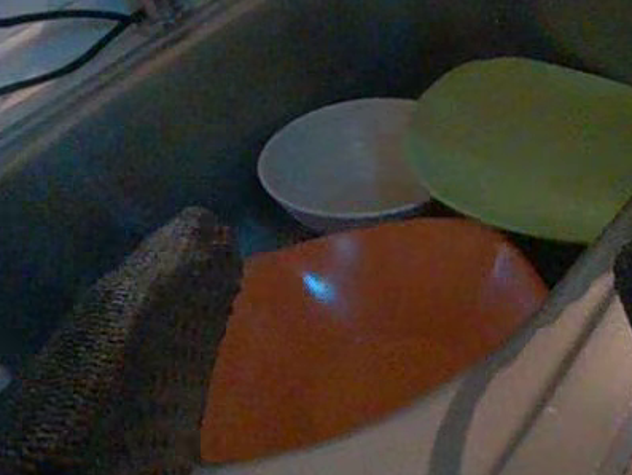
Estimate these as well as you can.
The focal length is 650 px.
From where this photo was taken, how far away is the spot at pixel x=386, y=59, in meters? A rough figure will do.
Depth: 0.55 m.
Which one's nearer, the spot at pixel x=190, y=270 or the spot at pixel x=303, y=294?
It's the spot at pixel x=190, y=270.
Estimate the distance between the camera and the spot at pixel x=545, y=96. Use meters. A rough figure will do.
0.46 m.
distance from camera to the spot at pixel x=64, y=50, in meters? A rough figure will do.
Its depth is about 0.49 m.
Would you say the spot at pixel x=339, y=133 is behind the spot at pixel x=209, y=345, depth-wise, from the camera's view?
yes
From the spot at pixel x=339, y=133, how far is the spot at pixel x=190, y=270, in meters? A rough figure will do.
Looks like 0.42 m.
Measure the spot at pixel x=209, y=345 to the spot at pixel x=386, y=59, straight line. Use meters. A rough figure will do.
It's about 0.49 m.
